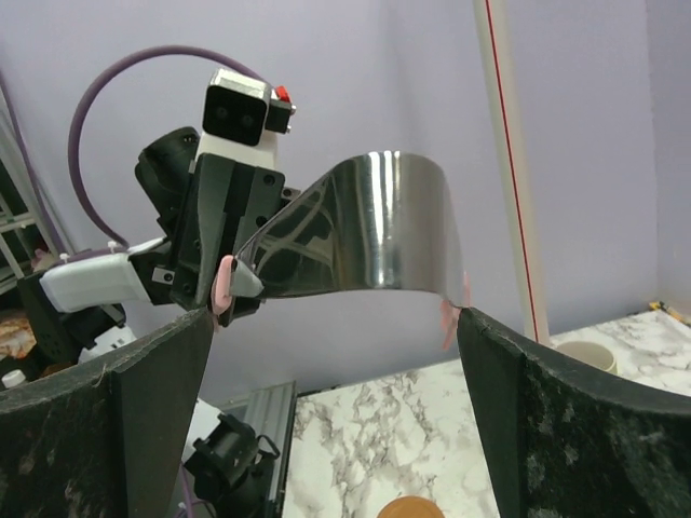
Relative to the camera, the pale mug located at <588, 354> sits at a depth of 59.4 centimetres.
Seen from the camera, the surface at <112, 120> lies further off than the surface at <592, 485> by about 62.4 centimetres.
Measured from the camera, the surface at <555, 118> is 70.4 centimetres away.
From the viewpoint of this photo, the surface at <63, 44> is 65.4 centimetres away.
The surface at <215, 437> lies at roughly 55.1 centimetres from the camera.
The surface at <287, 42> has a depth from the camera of 65.6 centimetres.
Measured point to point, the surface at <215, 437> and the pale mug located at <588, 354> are 52.6 centimetres apart.
